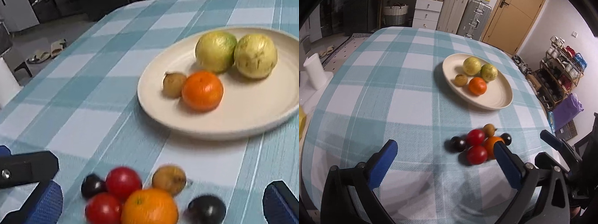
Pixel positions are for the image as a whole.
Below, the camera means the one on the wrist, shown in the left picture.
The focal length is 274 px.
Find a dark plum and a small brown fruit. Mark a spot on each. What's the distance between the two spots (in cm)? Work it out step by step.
Dark plum: pixel (92, 186), depth ≈ 22.4 cm
Small brown fruit: pixel (169, 179), depth ≈ 21.5 cm
Gap in the image plane ≈ 6.6 cm
Depth gap = 22.4 - 21.5 = 0.9 cm
Straight-line distance = √(gap in the image plane² + depth gap²) = √(6.6² + 0.9²) = 6.7 cm
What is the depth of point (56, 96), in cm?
44.1
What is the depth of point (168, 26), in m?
0.53
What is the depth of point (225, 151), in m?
0.25
